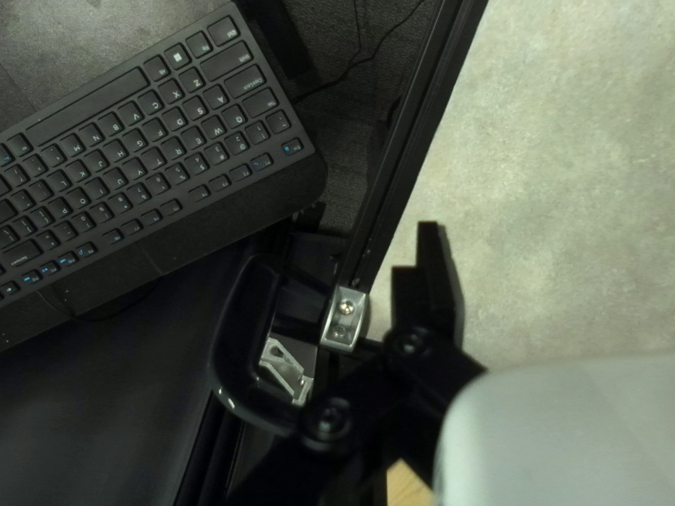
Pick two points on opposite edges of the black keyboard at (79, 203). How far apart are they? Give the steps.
Real span ≈ 12.6 cm
Edges: (31, 116), (107, 254)
Span in the image = √((107 - 31)² + (254 - 116)²) = 158 px
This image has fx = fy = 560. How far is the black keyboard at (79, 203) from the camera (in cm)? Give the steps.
Depth = focal length · real span / span in the image = 560 · 12.6 / 158 = 44.7 cm
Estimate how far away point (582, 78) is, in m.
0.270
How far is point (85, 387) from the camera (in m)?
0.737
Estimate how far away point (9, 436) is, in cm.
65.6
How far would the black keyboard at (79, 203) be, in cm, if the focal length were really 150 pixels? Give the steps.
Depth = focal length · real span / span in the image = 150 · 12.6 / 158 = 12.0 cm
